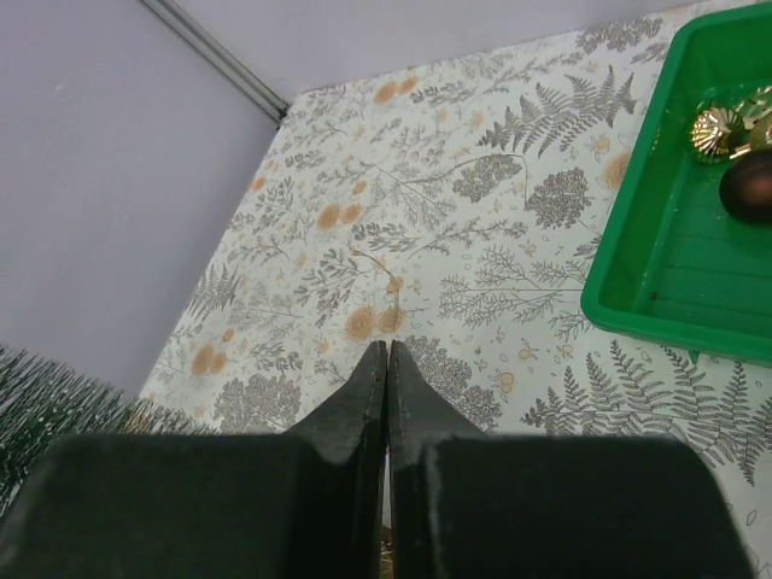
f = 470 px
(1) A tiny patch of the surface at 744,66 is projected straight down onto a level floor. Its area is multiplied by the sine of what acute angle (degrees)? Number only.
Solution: 7
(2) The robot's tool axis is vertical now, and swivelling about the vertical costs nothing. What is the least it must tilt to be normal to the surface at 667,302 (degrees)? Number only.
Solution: 2
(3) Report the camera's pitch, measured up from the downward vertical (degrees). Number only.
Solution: 46
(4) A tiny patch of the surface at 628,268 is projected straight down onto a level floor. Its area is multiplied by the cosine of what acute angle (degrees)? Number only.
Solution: 84
